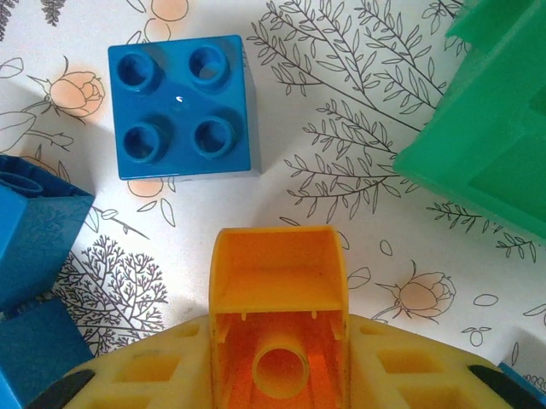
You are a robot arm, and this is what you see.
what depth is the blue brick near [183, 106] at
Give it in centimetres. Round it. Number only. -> 8
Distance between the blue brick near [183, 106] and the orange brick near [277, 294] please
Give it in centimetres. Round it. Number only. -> 5
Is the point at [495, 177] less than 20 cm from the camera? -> Yep
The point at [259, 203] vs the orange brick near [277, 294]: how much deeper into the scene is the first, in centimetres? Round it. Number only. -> 3
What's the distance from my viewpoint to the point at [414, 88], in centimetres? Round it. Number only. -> 11
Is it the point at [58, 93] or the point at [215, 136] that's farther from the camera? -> point at [58, 93]
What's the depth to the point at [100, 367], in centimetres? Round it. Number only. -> 6
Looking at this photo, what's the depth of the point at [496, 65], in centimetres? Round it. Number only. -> 6
